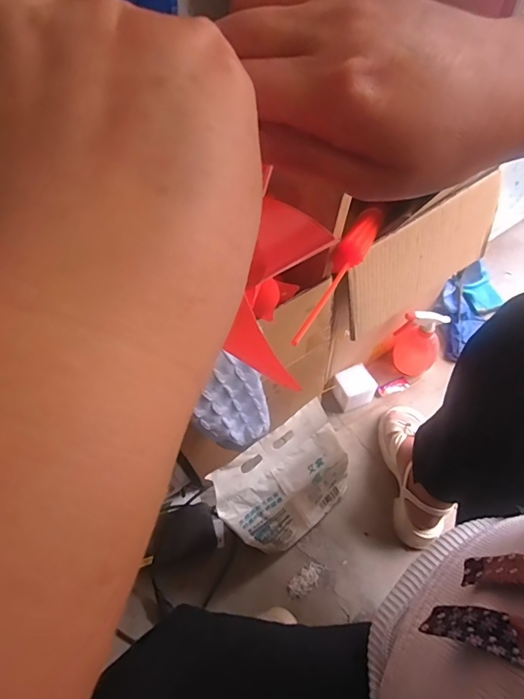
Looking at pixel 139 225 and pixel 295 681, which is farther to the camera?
pixel 295 681

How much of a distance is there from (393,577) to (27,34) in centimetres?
84.2

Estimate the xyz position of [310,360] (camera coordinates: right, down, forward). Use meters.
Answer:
(0.079, 0.018, 0.701)

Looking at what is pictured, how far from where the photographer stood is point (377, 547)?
0.778 m

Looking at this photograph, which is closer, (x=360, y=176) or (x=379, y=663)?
(x=360, y=176)

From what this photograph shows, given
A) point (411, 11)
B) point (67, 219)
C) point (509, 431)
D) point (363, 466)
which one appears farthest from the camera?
point (363, 466)

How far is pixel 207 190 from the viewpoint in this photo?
0.287ft

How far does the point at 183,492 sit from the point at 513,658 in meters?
0.717

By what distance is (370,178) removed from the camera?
0.167m

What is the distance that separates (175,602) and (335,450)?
403mm

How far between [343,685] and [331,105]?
1.637ft

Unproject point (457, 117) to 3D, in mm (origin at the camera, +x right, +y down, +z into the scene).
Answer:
(69, -82, 151)

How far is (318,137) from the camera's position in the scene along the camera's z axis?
0.156 m

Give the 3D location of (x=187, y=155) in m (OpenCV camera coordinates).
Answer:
(-0.015, -0.039, 0.087)

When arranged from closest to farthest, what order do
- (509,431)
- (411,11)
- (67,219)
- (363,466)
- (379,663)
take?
1. (67,219)
2. (411,11)
3. (379,663)
4. (509,431)
5. (363,466)

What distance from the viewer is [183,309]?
79 mm

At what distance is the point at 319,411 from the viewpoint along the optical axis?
62.0 cm

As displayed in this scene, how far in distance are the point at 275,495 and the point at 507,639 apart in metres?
0.448

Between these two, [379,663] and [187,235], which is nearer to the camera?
[187,235]

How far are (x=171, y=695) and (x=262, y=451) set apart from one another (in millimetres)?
291

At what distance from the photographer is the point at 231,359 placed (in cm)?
51.2

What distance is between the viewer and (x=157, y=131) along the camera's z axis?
0.285ft

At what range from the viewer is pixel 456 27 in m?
0.151
